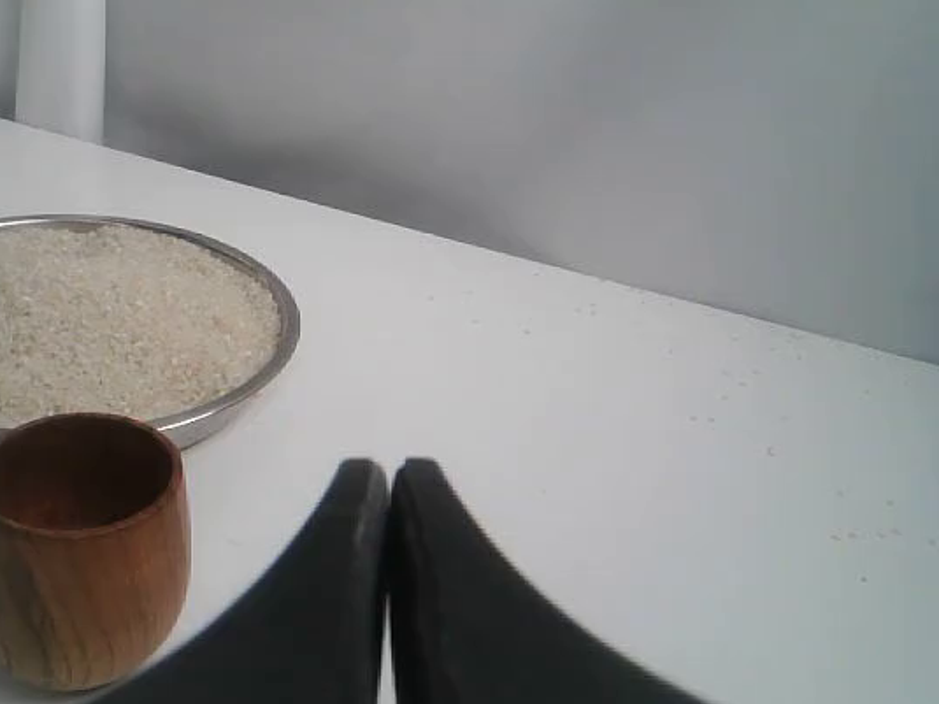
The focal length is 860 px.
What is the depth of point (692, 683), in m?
0.356
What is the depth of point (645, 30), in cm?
64.0
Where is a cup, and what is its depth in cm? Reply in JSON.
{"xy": [76, 550], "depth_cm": 26.8}
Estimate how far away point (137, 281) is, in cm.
47.9
